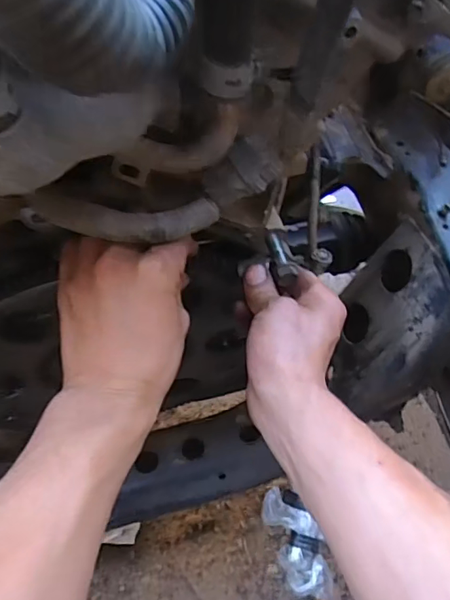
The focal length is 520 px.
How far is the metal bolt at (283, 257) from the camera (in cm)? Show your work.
Endpoints: (268, 229), (293, 292)
Physical span: about 5.4 cm
Span in pixels = sqrt((293 - 268)^2 + (292 - 229)^2) = 68 px
Distance from the camera = focal length * physical span / span in pixels = 520 * 5.4 / 68 = 41.3 cm
